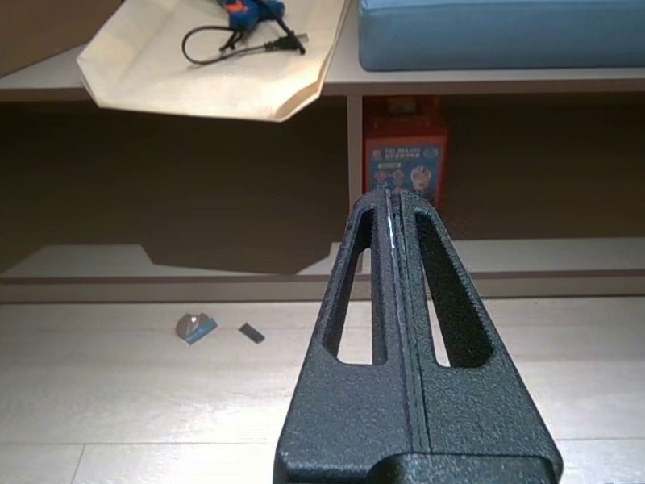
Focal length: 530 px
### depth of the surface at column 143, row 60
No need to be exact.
Its depth is about 68 centimeters.

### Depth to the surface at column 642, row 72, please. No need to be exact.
Approximately 62 centimeters.

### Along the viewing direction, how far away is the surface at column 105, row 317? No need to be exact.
93 centimeters.

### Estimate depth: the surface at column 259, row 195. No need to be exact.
Its depth is about 101 centimeters.

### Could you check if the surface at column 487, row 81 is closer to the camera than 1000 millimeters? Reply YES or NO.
YES

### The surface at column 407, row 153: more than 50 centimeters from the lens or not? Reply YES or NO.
YES

